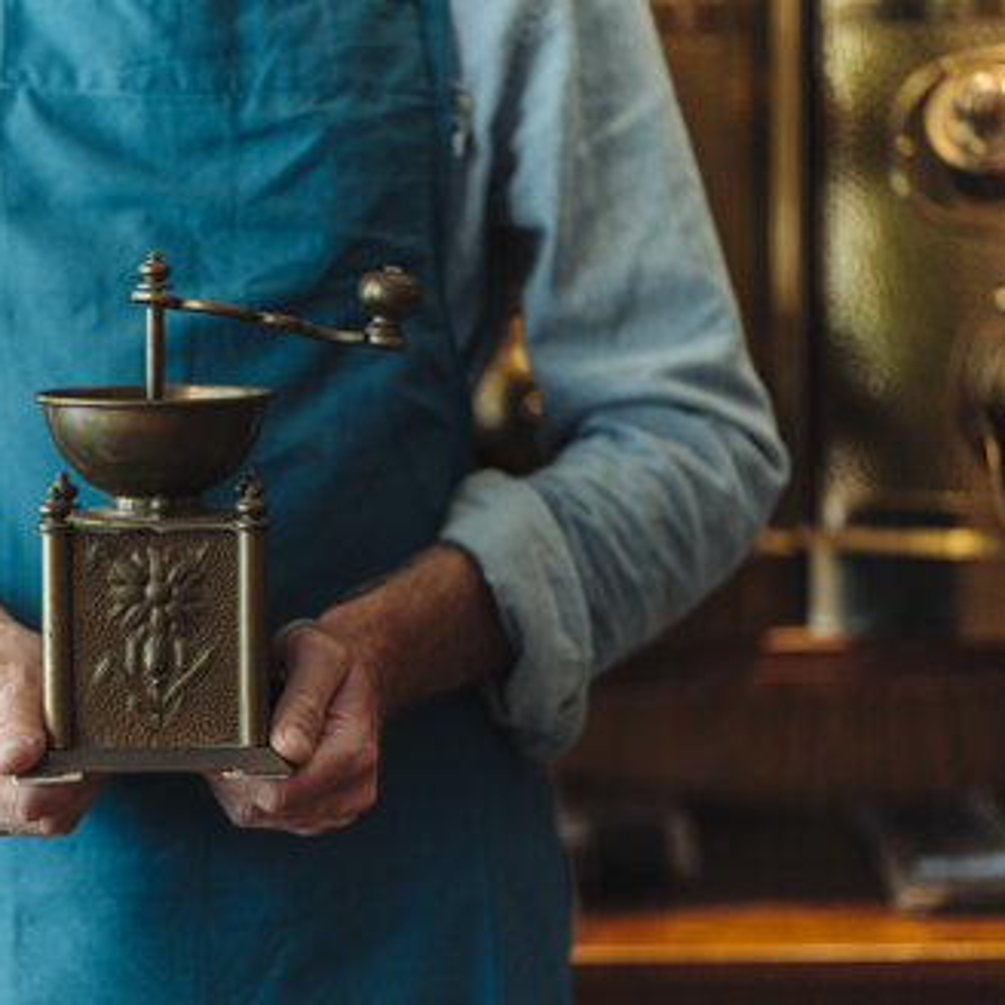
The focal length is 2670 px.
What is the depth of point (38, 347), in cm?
135.5
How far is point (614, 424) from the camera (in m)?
1.46
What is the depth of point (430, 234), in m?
1.43
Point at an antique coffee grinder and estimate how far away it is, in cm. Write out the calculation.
Position in the image: (166, 559)
Opposite edges: (117, 767), (228, 307)
Size in the image = √((228 - 117)² + (767 - 307)²) = 473 px
Real size ≈ 21.0 cm
Depth = focal length · real size / size in the image = 2670 · 21.0 / 473 = 118.5 cm
